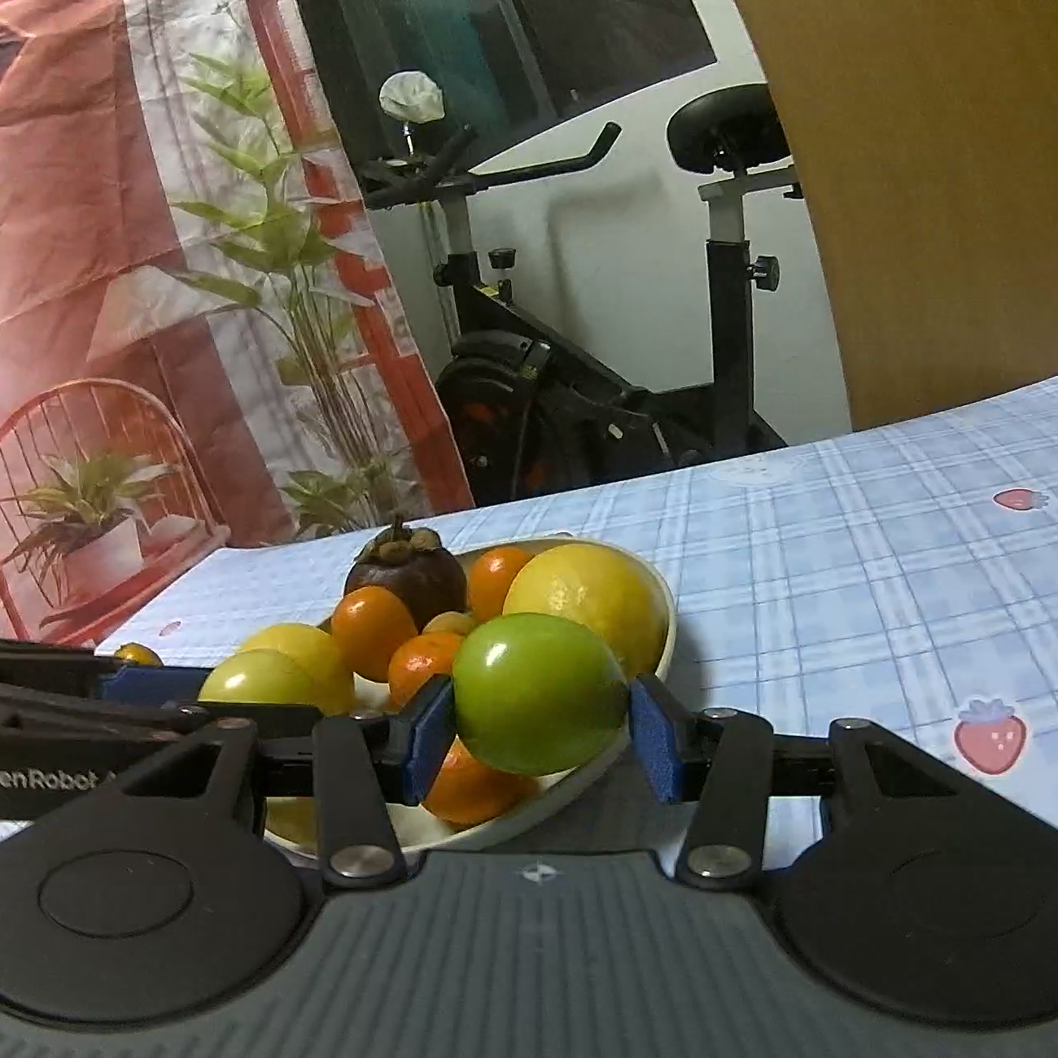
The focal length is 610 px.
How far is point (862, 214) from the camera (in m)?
0.390
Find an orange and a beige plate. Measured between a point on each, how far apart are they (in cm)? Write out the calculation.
Orange: at (369, 622), depth ~ 23.8 cm
Beige plate: at (532, 810), depth ~ 15.9 cm
Gap in the image plane ~ 7.9 cm
Depth gap = 23.8 - 15.9 = 7.9 cm
Total distance = sqrt(gap in the image plane**2 + depth gap**2) = sqrt(7.9**2 + 7.9**2) = 11.2 cm
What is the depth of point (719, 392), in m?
0.914
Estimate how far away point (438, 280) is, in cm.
117.6
